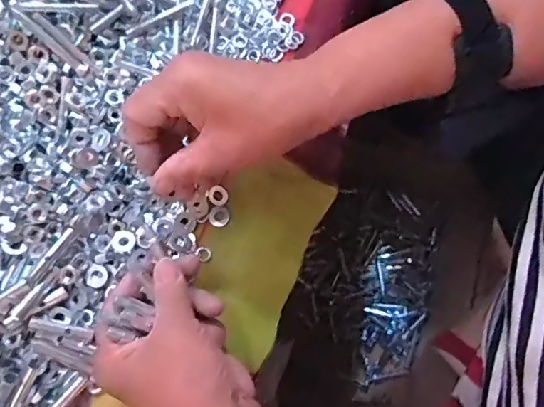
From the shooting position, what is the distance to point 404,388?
0.769 metres

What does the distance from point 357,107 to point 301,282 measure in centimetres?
53.9

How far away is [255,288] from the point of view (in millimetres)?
379

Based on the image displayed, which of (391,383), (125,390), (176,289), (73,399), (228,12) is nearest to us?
(125,390)

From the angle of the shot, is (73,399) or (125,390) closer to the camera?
(125,390)

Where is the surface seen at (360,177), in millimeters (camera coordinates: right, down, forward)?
(157, -46, 834)

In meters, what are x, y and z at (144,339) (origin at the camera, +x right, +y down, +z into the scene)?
(-0.076, 0.081, 0.280)

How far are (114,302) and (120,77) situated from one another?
0.560ft

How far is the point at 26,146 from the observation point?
1.107 ft

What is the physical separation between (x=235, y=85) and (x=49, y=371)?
0.809 feet

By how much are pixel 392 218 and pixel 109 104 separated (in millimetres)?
573

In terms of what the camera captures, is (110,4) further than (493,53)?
Yes

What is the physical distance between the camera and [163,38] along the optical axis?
370 millimetres

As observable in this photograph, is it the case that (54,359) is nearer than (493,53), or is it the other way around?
(493,53)

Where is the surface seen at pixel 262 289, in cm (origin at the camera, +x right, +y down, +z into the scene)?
(-0.8, 7.0, 38.1)

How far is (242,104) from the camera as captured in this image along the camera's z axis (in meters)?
0.267

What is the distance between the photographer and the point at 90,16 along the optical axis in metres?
0.353

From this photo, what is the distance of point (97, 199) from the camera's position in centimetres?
35.4

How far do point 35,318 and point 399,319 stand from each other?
0.567m

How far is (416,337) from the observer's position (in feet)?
2.442

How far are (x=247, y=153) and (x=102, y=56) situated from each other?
6.34 inches

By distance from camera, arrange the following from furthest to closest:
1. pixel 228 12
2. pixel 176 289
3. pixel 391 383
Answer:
pixel 391 383, pixel 228 12, pixel 176 289

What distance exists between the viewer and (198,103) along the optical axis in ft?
0.870
